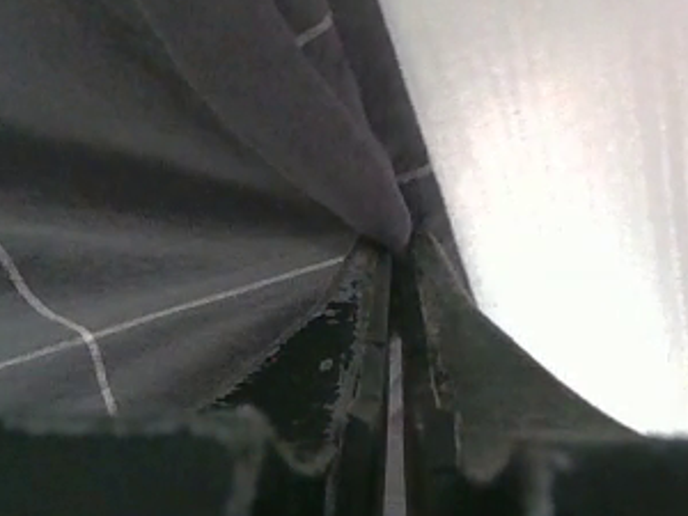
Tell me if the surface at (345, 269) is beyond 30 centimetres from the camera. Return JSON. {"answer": false}
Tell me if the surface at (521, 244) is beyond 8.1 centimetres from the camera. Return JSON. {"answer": true}
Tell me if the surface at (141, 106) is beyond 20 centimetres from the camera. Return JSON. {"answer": false}
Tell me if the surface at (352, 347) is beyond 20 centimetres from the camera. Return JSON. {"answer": false}
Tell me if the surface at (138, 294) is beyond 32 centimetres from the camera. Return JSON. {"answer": false}
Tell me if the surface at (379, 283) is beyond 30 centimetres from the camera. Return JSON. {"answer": false}
